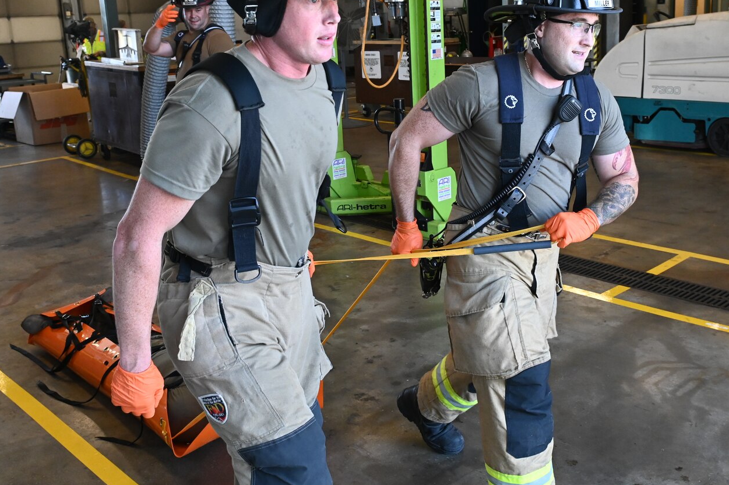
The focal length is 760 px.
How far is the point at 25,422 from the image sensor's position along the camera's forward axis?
4152mm

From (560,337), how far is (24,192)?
7.51 meters

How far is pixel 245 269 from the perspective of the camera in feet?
6.78

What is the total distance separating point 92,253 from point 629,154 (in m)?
5.38

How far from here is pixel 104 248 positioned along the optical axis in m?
7.16

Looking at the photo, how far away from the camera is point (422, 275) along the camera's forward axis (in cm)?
356

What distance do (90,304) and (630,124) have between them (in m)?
8.68

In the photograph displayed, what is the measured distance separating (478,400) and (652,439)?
3.93 ft

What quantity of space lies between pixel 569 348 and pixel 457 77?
7.79 feet

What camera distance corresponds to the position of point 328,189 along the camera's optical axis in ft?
8.44

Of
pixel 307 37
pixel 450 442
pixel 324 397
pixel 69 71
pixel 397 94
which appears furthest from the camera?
pixel 69 71

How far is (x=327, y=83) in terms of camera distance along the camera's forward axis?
2.31 meters

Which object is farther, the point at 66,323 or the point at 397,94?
the point at 397,94

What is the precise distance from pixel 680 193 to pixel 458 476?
5.86 metres

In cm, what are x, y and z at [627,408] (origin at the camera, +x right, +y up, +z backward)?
(135, -85, -389)

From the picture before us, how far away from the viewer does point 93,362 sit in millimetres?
4349

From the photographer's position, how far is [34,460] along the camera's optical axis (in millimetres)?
3785

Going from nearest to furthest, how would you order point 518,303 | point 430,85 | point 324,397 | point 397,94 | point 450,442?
1. point 518,303
2. point 450,442
3. point 324,397
4. point 430,85
5. point 397,94

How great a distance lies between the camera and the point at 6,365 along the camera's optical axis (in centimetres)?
485

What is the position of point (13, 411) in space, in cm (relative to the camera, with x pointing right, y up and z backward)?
(-189, -91, -428)

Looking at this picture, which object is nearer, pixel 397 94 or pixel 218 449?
pixel 218 449

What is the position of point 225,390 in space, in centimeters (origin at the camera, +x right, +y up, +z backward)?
(-37, -39, -209)

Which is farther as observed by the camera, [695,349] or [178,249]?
[695,349]
